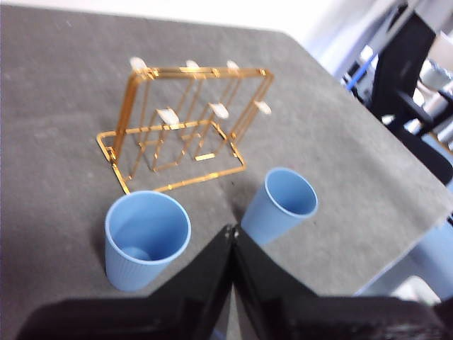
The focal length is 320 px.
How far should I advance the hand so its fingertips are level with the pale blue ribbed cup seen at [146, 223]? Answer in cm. It's 21.8 centimetres.
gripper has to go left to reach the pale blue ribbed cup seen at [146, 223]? Yes
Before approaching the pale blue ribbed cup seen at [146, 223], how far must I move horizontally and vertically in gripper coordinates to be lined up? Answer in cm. It's 10.0 centimetres left and 11.9 centimetres down.
